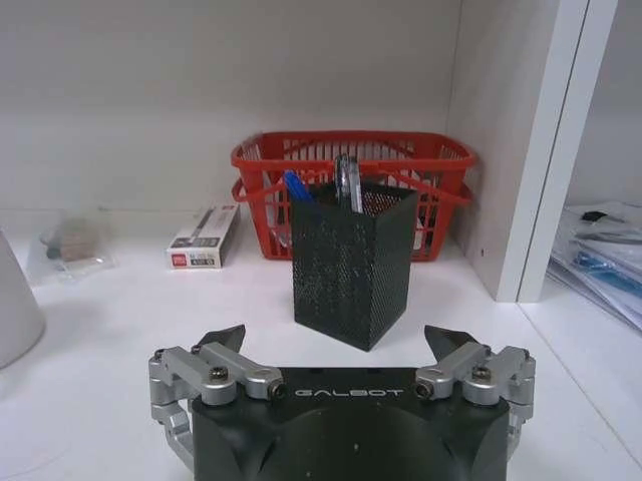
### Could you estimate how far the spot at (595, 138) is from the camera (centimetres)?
50.2

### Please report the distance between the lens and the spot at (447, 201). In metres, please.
0.372

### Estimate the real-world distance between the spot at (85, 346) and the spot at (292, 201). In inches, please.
7.5

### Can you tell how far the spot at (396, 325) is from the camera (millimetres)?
315

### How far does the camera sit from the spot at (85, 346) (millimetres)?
292

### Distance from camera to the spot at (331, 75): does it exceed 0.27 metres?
Yes

